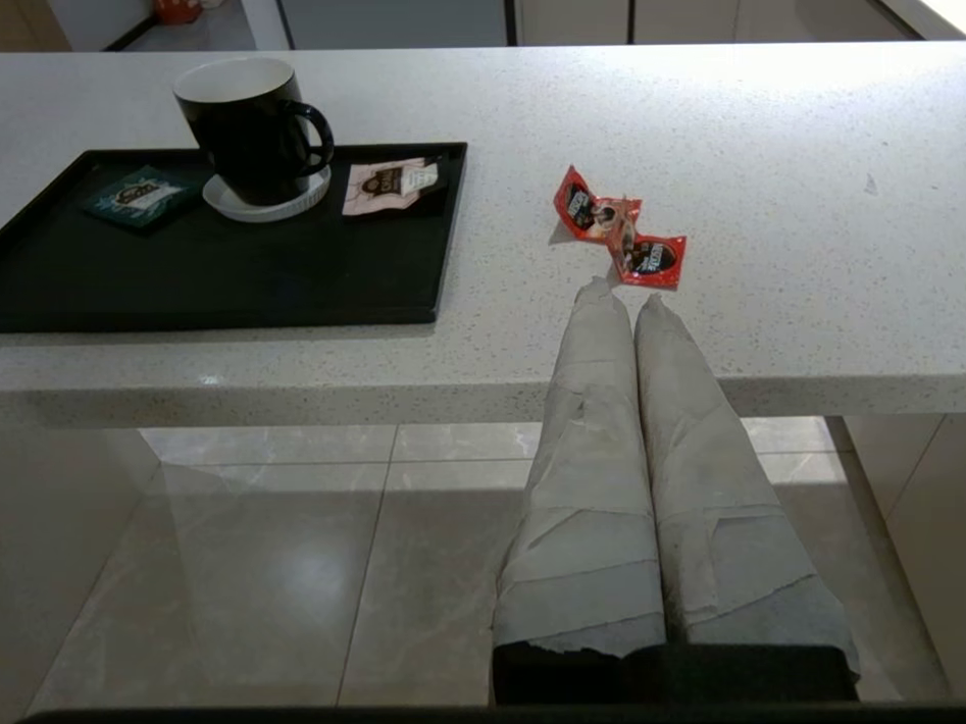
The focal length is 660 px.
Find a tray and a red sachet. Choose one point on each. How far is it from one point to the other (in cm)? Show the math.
Tray: pixel (70, 273), depth ~ 48.1 cm
Red sachet: pixel (647, 256), depth ~ 49.1 cm
Difference in the image plane ~ 42.3 cm
Depth difference = 49.1 - 48.1 = 1.0 cm
Straight-line distance = sqrt(difference in the image plane**2 + depth difference**2) = sqrt(42.3**2 + 1.0**2) = 42.3 cm
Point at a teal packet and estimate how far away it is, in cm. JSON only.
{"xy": [148, 195], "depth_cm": 55.6}
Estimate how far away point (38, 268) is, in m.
0.486
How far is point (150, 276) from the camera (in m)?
0.479
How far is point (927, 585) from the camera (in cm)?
119.5
